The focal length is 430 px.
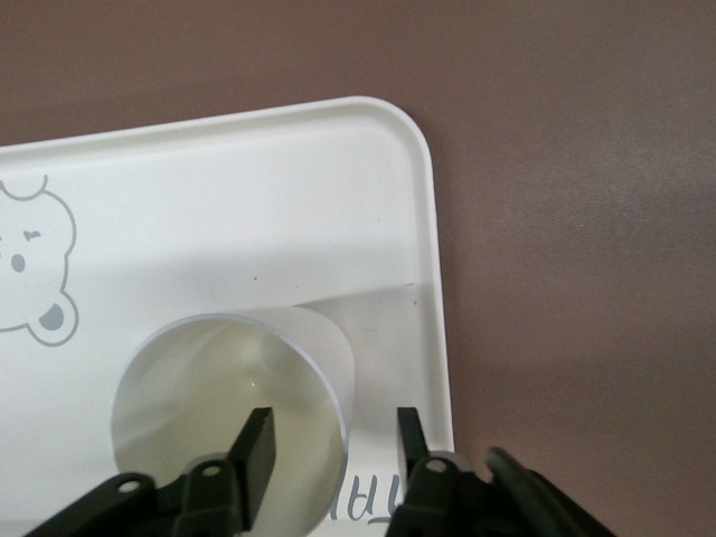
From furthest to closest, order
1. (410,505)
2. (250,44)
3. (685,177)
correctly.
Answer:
1. (250,44)
2. (685,177)
3. (410,505)

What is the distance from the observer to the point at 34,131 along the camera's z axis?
0.742ft

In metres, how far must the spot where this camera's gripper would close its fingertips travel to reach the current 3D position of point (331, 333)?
0.043

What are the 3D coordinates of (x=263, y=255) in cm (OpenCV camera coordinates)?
(-4.7, -0.7, 21.0)

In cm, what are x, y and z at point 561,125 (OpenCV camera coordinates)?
(8.9, -6.4, 19.2)

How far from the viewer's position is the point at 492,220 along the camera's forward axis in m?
0.198

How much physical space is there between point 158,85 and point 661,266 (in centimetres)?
25.3

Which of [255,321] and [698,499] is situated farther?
[698,499]

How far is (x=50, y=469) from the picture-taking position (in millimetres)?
237

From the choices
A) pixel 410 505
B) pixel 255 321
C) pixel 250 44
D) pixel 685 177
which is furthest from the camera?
pixel 250 44

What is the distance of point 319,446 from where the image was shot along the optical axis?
177mm

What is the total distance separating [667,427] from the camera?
194mm

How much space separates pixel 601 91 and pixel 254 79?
15.9 cm

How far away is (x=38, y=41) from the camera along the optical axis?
22.3cm

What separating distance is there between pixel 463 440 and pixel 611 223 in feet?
0.396

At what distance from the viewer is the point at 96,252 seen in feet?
0.736

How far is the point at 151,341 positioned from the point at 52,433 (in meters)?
0.156

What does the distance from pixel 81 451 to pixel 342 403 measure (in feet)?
0.604

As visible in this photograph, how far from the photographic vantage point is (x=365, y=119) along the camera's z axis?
0.642 ft

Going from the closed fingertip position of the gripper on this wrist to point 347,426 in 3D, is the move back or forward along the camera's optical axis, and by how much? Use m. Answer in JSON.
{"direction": "back", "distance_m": 0.027}

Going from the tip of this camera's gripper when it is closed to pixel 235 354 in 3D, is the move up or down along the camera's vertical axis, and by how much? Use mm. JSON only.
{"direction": "up", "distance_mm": 21}

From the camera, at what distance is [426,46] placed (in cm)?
19.7

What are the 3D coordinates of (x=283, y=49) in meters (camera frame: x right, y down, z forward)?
(-0.037, -0.106, 0.206)

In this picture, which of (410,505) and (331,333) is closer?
(410,505)

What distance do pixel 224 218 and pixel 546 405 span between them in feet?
0.581

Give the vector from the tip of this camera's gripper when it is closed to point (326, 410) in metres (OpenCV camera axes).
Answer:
(-0.006, 0.007, 0.042)

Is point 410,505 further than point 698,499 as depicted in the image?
No
